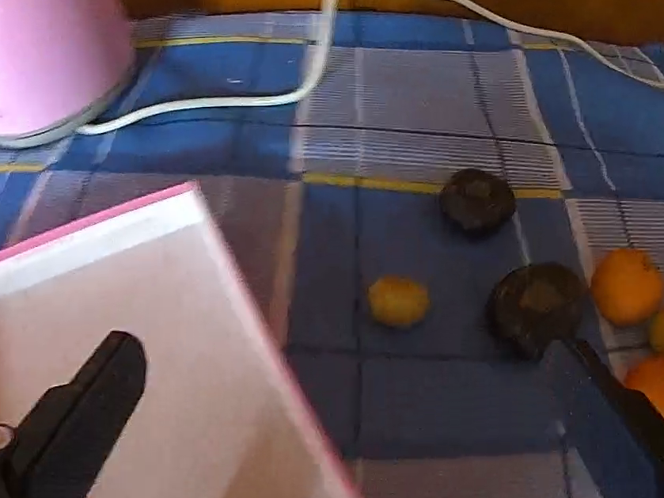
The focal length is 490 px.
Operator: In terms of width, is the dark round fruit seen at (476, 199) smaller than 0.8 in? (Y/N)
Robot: N
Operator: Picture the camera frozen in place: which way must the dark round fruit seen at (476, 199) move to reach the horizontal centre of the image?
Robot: left
